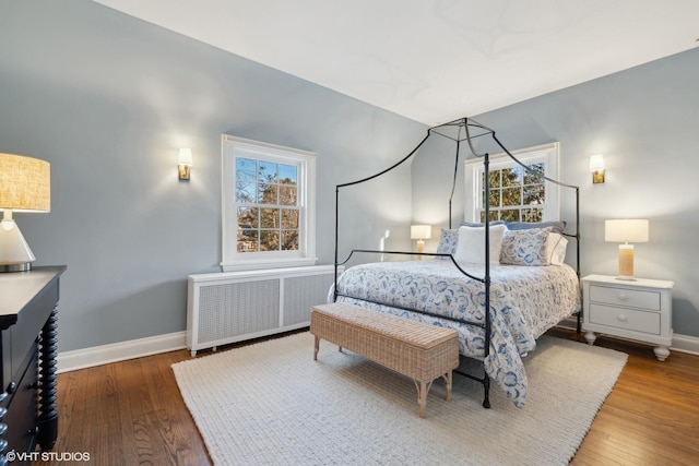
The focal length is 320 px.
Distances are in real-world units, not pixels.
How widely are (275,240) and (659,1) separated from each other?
3.66 m

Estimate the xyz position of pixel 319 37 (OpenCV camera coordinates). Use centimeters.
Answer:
(-24, -154, 255)

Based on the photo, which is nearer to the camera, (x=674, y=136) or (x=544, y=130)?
(x=674, y=136)

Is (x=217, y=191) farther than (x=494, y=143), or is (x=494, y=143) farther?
(x=494, y=143)

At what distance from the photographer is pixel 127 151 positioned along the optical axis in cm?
260

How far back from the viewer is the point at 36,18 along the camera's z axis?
2084 mm

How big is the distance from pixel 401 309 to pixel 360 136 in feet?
8.32

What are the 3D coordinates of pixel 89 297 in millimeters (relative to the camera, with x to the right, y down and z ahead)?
(-2001, 495, 2482)

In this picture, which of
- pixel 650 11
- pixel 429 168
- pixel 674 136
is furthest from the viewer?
pixel 429 168

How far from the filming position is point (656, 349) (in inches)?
104

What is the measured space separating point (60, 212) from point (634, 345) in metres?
4.92

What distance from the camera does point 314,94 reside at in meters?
3.39

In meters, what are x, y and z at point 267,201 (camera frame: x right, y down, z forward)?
(-0.91, -0.35, 3.57)

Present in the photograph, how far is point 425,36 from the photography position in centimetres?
253

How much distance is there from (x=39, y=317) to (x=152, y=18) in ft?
7.31

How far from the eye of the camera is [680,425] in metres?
1.77

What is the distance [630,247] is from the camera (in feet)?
9.62

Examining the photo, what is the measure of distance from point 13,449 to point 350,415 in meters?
1.40

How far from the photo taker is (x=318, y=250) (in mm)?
3900

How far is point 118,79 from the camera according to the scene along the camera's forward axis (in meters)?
2.47

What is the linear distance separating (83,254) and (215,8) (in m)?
2.05

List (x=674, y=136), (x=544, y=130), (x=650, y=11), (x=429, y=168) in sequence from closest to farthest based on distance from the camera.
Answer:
(x=650, y=11)
(x=674, y=136)
(x=544, y=130)
(x=429, y=168)

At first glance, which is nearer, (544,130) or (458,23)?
(458,23)
